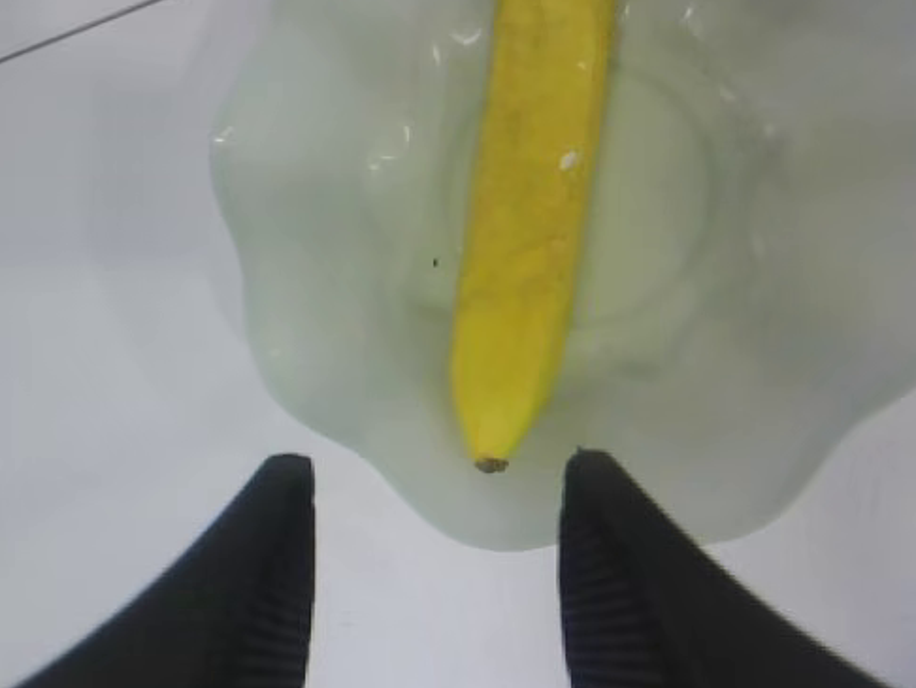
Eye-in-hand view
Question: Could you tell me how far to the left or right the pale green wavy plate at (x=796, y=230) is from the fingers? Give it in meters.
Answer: 0.115 meters right, roughly.

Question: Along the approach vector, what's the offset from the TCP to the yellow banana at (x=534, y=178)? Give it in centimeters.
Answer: Roughly 17.6 centimeters ahead of the tips.

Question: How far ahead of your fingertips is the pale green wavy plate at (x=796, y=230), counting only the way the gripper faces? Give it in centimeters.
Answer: Still 17.8 centimeters.

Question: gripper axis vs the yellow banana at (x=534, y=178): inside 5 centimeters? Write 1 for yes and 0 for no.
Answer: 1

